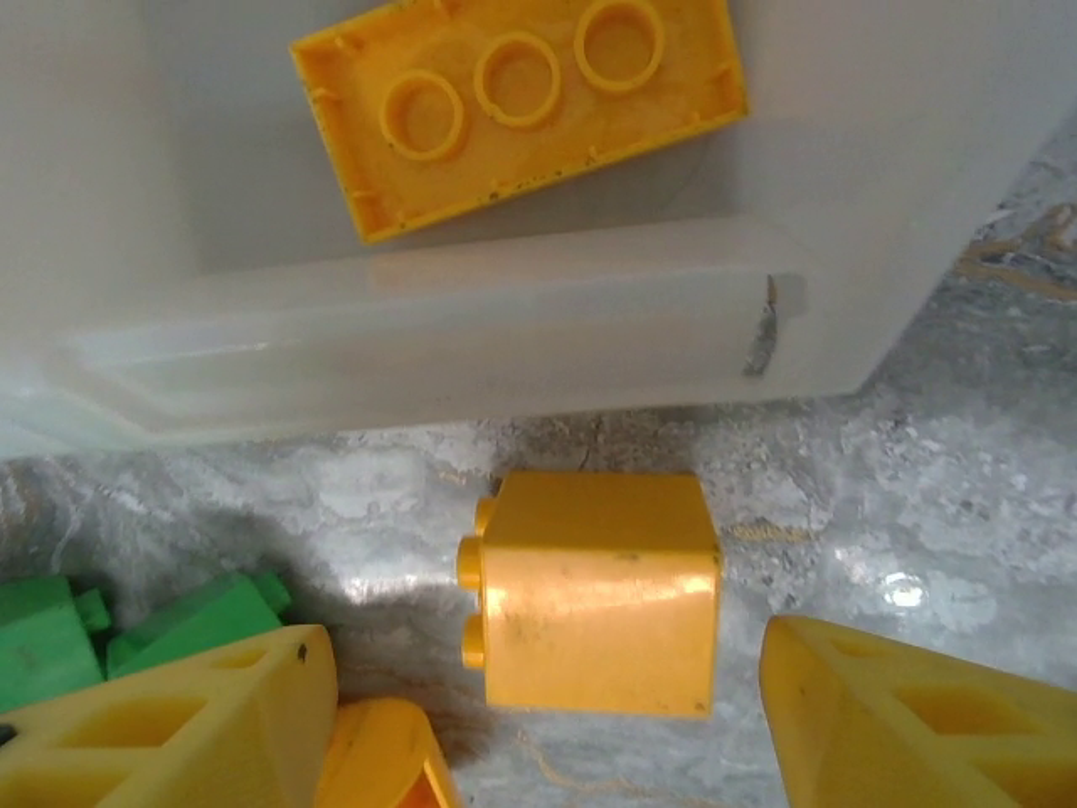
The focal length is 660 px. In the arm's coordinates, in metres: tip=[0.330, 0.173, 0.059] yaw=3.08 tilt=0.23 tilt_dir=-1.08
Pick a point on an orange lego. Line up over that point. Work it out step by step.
Orange lego: pixel (455, 105)
Spot straight below the gripper: (557, 603)
Offset right in the picture ≈ -0.016 m
Offset up in the picture ≈ 0.077 m
Picture right, in the arm's axes = (cos(yaw), sin(yaw)) = (cos(3.08), sin(3.08)) = (-0.998, 0.062)
Picture up, in the arm's axes = (-sin(yaw), cos(yaw)) = (-0.062, -0.998)
Move = offset right × picture right + offset up × picture up = -0.016 × (-0.998, 0.062) + 0.077 × (-0.062, -0.998) = (0.011, -0.078) m
Target = tip + move = (0.330, 0.173) + (0.011, -0.078) = (0.341, 0.095) m
Distance to move = √(0.011² + (-0.078)²) = 0.079 m
Lined up before the move (within 0.02 m)? 0.079 ≥ 0.02, so no
